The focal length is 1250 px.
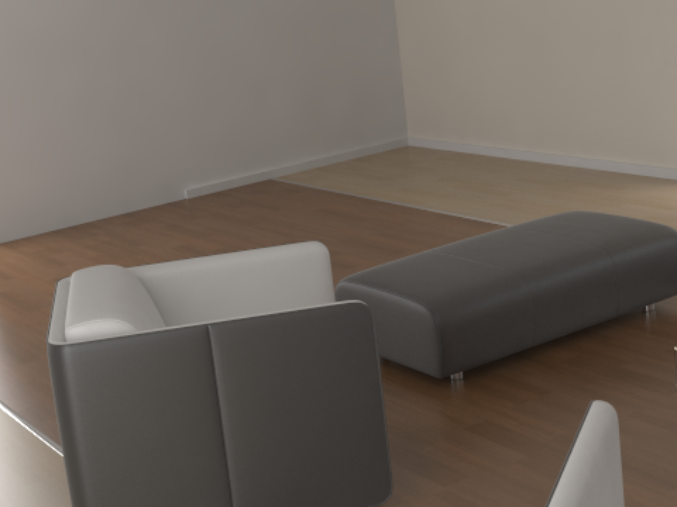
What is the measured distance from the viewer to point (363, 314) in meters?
3.51

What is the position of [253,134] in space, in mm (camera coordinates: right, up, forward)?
(-587, 821, 8582)

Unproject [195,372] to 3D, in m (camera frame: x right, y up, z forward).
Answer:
(-0.40, -0.33, 3.46)

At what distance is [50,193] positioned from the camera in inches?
307

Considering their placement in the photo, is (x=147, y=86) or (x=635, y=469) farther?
(x=147, y=86)

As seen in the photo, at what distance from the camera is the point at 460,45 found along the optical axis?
28.3ft

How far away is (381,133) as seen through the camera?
363 inches

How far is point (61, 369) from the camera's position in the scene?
3399mm

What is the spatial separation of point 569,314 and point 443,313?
58 centimetres

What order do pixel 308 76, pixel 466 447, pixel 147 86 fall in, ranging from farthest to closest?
pixel 308 76 > pixel 147 86 > pixel 466 447

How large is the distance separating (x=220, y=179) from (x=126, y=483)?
512 cm

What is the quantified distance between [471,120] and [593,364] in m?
4.23

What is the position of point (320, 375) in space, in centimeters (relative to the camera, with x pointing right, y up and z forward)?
(-5, -34, 352)

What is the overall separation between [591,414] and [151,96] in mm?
5915

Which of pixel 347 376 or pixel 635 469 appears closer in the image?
pixel 347 376

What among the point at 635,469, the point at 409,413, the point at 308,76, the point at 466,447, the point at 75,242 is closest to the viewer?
the point at 635,469

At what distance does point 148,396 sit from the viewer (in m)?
3.45

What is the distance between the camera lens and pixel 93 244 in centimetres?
736

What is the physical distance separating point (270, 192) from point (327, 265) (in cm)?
411

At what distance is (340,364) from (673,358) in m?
1.66

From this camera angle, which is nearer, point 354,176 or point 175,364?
point 175,364

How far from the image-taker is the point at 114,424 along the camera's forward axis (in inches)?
136

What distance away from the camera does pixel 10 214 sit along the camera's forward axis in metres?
7.66
